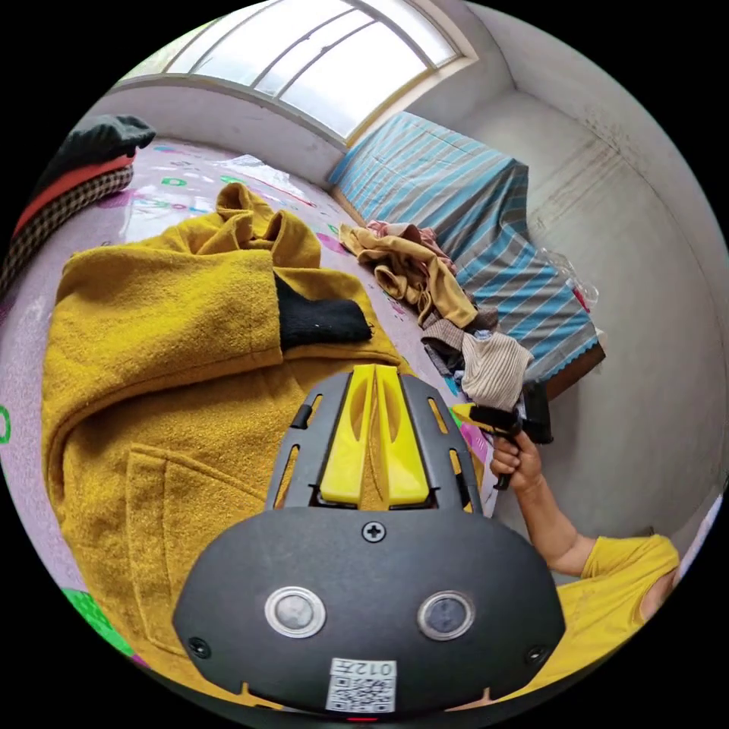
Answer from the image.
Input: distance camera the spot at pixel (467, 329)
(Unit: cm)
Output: 73.4cm
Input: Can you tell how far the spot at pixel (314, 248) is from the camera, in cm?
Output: 37.0cm
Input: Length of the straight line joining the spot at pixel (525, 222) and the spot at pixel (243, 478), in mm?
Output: 1635mm
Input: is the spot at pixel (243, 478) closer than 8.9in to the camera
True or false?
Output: true
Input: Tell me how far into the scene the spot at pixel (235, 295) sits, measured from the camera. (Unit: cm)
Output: 18.6cm
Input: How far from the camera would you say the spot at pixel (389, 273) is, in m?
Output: 0.725m
